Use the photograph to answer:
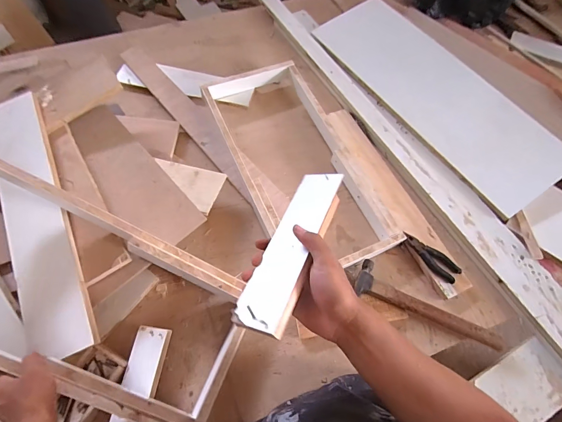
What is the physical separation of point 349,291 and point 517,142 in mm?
748

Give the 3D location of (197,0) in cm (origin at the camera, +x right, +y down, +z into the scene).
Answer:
(-51.6, -129.7, 200.7)

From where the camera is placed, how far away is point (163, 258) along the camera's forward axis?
618 millimetres

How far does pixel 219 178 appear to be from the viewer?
2.539ft

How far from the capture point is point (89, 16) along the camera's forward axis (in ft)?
6.566

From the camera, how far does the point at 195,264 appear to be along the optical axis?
634mm

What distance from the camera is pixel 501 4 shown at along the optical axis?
3.445ft

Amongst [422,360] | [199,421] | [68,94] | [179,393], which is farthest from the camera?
[68,94]

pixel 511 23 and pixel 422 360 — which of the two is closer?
pixel 422 360

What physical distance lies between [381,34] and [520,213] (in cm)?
65.2

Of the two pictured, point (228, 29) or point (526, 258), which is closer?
point (526, 258)

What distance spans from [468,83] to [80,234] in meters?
1.028

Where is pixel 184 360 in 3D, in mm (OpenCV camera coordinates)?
(-191, 296, 644)

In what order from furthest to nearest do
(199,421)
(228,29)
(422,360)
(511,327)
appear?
(228,29) > (511,327) > (199,421) > (422,360)

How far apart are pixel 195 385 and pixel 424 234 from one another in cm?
59.0

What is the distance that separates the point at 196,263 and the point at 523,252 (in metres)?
0.723

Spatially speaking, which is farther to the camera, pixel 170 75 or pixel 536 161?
pixel 170 75

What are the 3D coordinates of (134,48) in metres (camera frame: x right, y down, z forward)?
(-0.441, -0.487, 0.976)

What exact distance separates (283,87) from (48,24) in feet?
6.047

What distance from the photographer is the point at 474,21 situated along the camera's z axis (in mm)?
1105

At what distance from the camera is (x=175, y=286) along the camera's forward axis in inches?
27.97

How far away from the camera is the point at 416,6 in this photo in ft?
3.654

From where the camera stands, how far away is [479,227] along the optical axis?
0.751 metres
